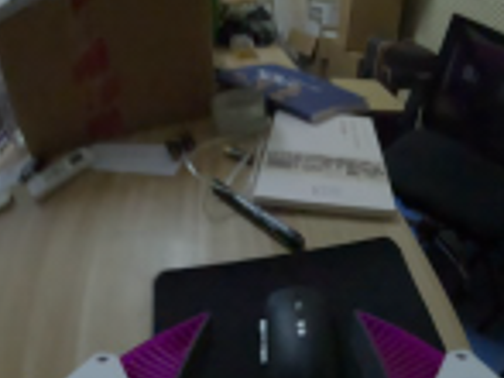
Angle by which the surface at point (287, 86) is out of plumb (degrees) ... 85 degrees
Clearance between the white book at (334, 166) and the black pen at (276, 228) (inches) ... 0.4 inches
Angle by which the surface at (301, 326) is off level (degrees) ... 4 degrees
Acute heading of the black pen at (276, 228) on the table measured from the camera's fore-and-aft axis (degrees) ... 43 degrees
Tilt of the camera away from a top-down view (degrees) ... 50 degrees
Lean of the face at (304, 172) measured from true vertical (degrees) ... 89 degrees
